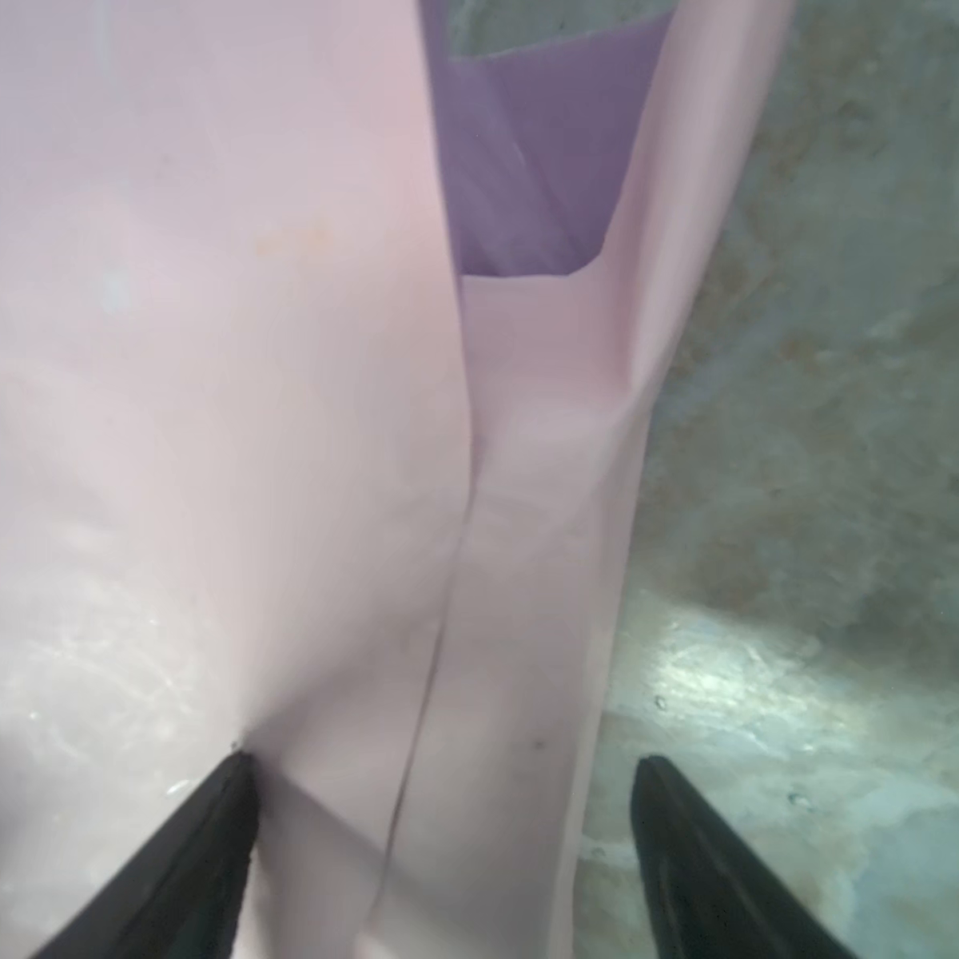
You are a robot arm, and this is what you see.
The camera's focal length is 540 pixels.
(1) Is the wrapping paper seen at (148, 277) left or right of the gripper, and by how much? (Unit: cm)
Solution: Probably 4.2 cm to the left.
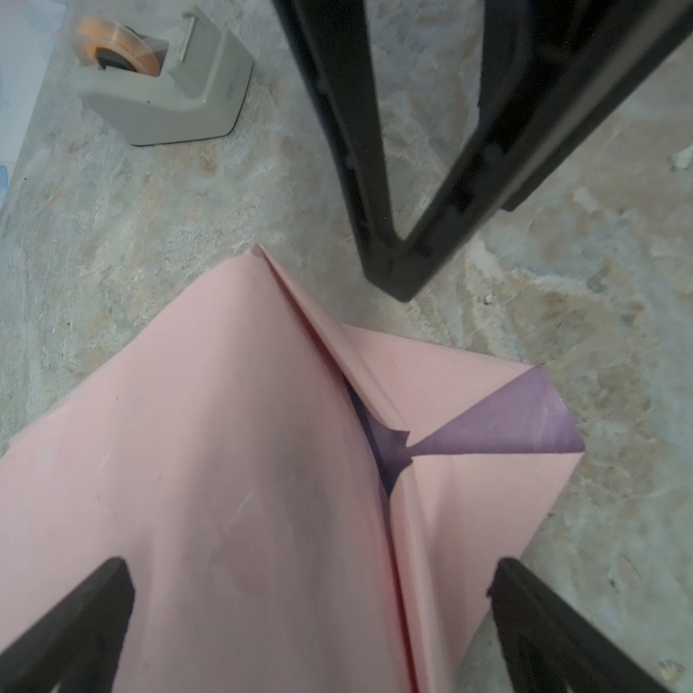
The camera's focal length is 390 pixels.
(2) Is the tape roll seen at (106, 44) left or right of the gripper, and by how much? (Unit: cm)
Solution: Probably 12.4 cm to the left.
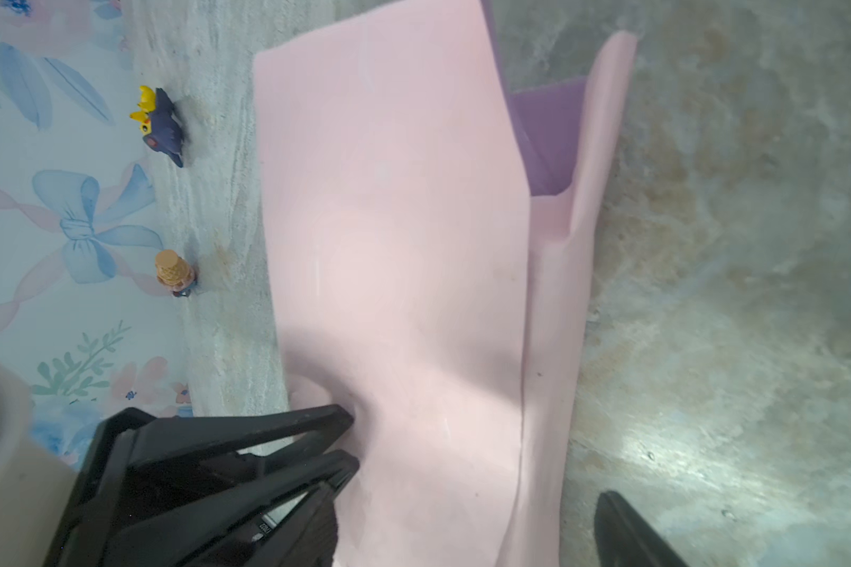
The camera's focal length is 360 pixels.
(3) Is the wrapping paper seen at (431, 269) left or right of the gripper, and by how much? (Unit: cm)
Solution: Probably 1.4 cm to the left.
